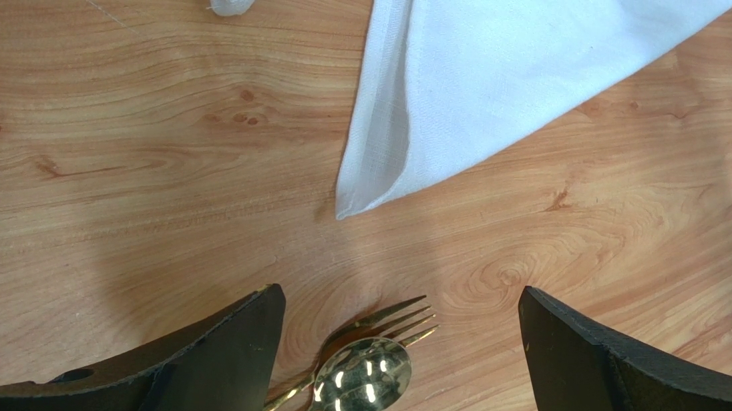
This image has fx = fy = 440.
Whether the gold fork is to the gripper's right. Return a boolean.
false
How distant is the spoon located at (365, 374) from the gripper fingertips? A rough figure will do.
around 6cm
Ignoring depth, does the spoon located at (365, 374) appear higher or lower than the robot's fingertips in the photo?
lower
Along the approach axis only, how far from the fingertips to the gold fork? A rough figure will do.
around 2cm
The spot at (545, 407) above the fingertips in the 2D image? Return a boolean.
false
